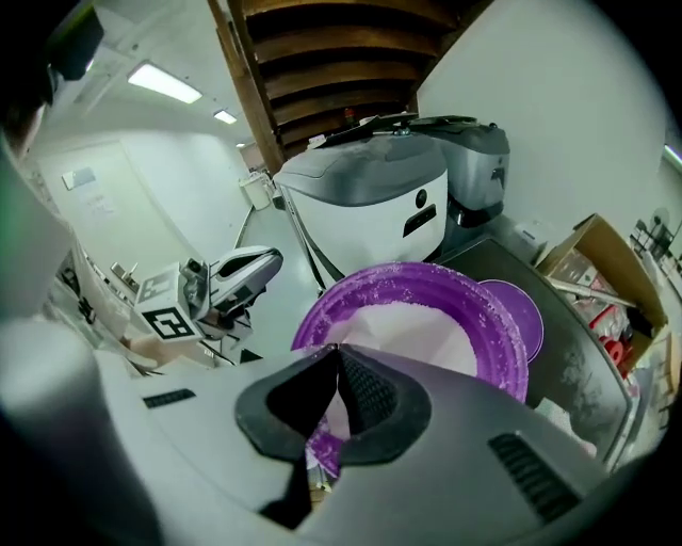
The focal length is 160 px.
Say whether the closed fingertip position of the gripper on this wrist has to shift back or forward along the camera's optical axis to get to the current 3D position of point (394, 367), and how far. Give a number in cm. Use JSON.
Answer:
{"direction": "back", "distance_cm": 3.5}

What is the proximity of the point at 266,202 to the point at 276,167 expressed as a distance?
3.057 metres

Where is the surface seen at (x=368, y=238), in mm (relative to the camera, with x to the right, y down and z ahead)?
(70, -72, 401)

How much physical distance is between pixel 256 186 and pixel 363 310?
438.2 centimetres

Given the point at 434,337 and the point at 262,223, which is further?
the point at 262,223

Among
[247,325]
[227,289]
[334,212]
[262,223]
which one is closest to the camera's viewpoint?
[227,289]

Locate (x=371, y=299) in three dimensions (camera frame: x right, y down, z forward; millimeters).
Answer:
(33, 34, 168)

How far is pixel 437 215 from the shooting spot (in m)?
0.475

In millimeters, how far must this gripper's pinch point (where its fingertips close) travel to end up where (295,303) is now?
1508

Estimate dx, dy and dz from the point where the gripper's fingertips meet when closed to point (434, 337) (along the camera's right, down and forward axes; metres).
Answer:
(0.105, 0.021, 0.040)

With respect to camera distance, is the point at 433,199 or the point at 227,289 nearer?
the point at 227,289

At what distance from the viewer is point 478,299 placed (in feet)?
0.345

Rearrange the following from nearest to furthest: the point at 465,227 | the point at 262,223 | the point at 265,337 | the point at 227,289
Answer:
the point at 227,289 < the point at 465,227 < the point at 265,337 < the point at 262,223

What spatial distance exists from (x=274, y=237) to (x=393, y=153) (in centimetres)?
250.3

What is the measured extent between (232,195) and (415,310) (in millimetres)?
3918

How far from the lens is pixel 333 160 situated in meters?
0.338

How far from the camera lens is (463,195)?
65.9cm

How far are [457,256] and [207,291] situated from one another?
47.0 cm

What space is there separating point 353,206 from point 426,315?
0.899 ft

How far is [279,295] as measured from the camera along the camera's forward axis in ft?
5.320

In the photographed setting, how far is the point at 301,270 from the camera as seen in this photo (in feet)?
5.933

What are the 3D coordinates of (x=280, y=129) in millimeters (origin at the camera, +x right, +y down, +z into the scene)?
(-488, -1126, 1040)

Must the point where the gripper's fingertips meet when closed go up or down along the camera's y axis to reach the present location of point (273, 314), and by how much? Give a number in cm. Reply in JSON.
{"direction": "down", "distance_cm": 41.2}

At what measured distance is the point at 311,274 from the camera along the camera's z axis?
1.726 meters

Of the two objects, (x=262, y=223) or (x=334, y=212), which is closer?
(x=334, y=212)

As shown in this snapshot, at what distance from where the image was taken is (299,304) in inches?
59.21

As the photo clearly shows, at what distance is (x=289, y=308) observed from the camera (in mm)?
1496
